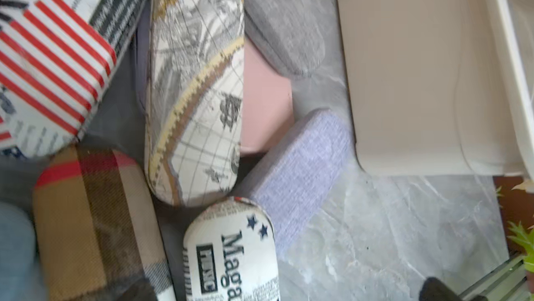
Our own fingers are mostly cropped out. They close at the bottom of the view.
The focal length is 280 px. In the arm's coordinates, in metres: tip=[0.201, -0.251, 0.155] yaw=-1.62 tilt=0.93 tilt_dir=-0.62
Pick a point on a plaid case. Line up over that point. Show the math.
Plaid case: pixel (97, 228)
Spot straight below the gripper: (200, 266)
Offset right in the image ≈ -0.052 m
Offset up in the image ≈ 0.019 m
Image right, in the arm's axes = (cos(yaw), sin(yaw)) = (cos(-1.62), sin(-1.62)) = (-0.049, -0.999)
Image up, in the arm's axes = (-sin(yaw), cos(yaw)) = (0.999, -0.049)
Move = offset right · image right + offset up · image up = -0.052 · (-0.049, -0.999) + 0.019 · (0.999, -0.049) = (0.022, 0.051) m
Goal = tip + move = (0.201, -0.251) + (0.022, 0.051) = (0.223, -0.200) m
Distance to move = √(0.022² + 0.051²) = 0.056 m
Lined up before the move (within 0.02 m)? 0.056 ≥ 0.02, so no
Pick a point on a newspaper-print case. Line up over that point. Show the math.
Newspaper-print case: pixel (233, 292)
Spot straight below the gripper: (200, 266)
Offset right in the image ≈ 0.021 m
Offset up in the image ≈ -0.016 m
Image right, in the arm's axes = (cos(yaw), sin(yaw)) = (cos(-1.62), sin(-1.62)) = (-0.049, -0.999)
Image up, in the arm's axes = (-sin(yaw), cos(yaw)) = (0.999, -0.049)
Move = offset right · image right + offset up · image up = 0.021 · (-0.049, -0.999) + (-0.016) · (0.999, -0.049) = (-0.017, -0.020) m
Goal = tip + move = (0.201, -0.251) + (-0.017, -0.020) = (0.184, -0.271) m
Distance to move = √((-0.017)² + (-0.020)²) = 0.026 m
Lined up before the move (within 0.02 m)? 0.026 ≥ 0.02, so no
